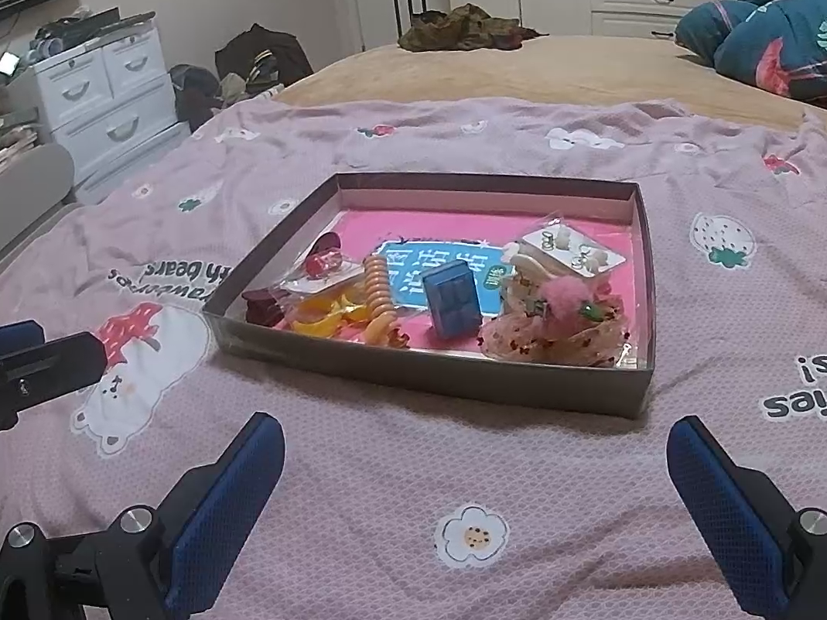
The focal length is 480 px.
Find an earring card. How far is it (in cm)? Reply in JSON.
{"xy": [573, 249], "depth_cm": 31.4}
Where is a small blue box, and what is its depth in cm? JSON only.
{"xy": [451, 297], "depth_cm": 30.5}
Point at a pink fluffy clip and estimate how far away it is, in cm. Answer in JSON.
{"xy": [562, 301], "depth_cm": 25.7}
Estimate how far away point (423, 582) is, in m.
0.184
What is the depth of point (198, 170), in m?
0.616
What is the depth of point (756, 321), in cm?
29.5
